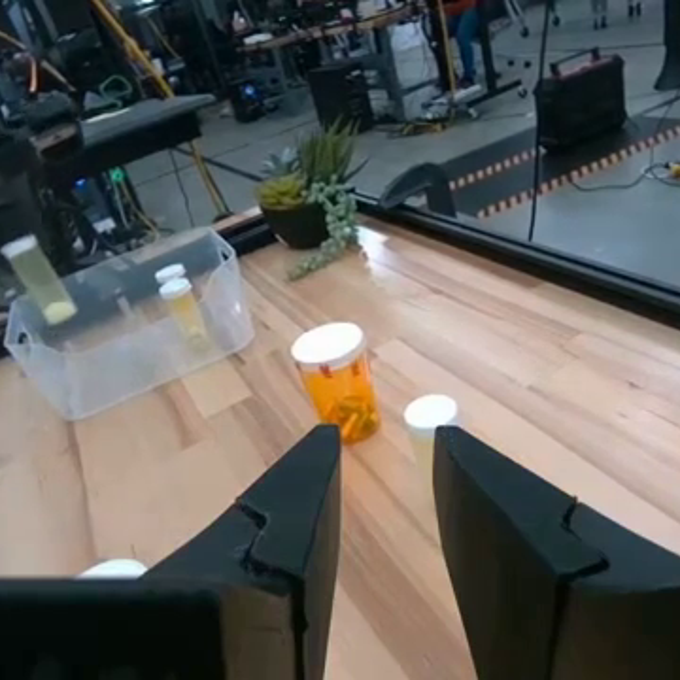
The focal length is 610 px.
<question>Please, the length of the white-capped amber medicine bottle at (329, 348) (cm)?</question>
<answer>7.8</answer>
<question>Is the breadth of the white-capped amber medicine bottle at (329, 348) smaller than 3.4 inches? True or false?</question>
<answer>true</answer>
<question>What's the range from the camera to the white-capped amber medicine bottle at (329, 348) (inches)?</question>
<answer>14.7</answer>
